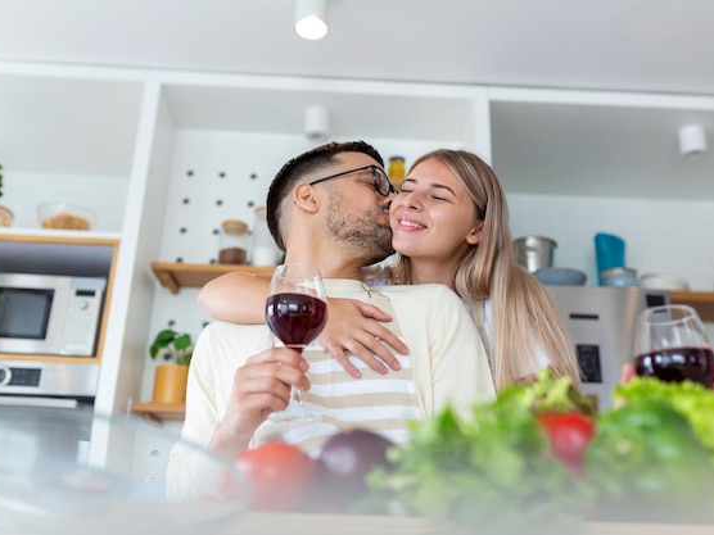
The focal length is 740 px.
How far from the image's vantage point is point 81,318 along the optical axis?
108 inches

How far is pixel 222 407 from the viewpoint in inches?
53.3

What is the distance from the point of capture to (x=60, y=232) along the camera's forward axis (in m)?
2.88

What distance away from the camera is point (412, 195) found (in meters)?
1.81

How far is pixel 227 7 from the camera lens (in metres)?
2.67

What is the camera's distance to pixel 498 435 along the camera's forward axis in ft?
1.37

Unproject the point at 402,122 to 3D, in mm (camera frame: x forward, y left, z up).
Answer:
(3307, -205, 653)

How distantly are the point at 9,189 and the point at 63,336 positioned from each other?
49.1 inches

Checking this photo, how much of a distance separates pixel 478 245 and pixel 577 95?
5.15 feet

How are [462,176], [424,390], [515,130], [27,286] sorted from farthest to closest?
[515,130] → [27,286] → [462,176] → [424,390]

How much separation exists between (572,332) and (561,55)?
3.63 ft

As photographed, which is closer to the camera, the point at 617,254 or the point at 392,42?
the point at 392,42

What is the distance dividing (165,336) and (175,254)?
0.43 meters

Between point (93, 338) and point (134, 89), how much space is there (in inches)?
42.6

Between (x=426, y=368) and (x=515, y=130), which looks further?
(x=515, y=130)

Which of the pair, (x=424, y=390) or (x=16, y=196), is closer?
(x=424, y=390)

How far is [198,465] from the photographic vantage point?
52cm

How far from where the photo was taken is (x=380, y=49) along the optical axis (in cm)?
289

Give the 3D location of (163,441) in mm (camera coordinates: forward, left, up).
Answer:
(549, 144, -130)

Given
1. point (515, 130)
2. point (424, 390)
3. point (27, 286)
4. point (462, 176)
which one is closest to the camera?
point (424, 390)

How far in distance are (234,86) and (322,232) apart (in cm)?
161

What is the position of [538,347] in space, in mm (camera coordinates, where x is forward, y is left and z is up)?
(1564, -388, -170)

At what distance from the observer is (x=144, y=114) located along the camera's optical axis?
9.97ft
